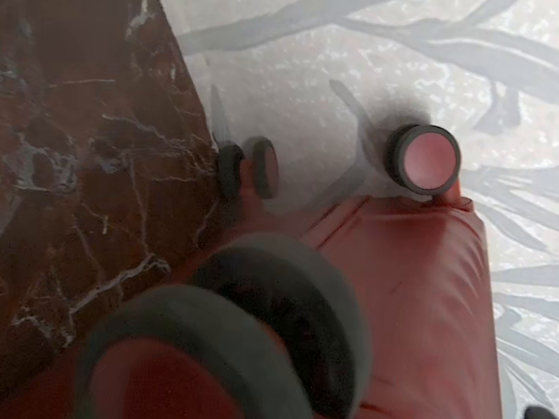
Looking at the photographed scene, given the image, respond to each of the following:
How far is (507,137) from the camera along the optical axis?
0.40m

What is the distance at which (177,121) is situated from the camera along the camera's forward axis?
0.41m

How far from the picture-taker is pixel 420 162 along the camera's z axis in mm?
387

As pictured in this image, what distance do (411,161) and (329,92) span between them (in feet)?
0.33

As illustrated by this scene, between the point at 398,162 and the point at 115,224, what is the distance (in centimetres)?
22.8

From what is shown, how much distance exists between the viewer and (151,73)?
15.04 inches

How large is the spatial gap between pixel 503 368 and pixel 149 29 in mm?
552

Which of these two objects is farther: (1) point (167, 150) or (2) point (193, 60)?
(2) point (193, 60)

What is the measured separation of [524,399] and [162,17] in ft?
2.01

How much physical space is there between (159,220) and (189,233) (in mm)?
43

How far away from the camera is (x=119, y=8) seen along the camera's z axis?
35.0 centimetres

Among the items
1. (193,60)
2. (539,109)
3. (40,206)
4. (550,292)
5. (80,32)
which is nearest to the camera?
(40,206)

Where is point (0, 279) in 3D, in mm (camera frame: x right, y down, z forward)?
(-151, 34, 271)

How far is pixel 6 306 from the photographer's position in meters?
0.28

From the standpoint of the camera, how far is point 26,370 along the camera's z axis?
286mm

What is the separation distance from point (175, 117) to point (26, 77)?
0.14 m

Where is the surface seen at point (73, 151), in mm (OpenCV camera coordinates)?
(-133, -37, 314)

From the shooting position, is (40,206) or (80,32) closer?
(40,206)

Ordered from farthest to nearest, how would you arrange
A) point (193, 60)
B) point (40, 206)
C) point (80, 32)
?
1. point (193, 60)
2. point (80, 32)
3. point (40, 206)

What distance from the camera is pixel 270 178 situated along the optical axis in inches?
19.02

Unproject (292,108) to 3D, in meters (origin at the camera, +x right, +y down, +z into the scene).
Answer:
(0.014, -0.093, 0.452)

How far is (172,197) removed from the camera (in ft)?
1.34

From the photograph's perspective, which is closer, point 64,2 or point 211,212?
point 64,2
